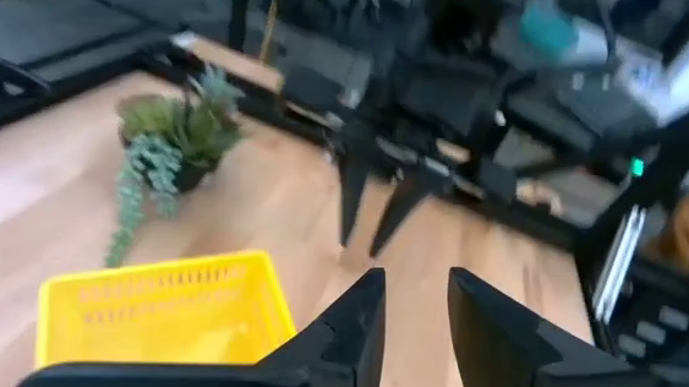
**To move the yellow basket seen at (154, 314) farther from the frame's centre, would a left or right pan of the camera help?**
Right

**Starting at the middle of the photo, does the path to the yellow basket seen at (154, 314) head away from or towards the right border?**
Away from

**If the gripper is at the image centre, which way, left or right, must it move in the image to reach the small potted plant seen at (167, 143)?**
Left

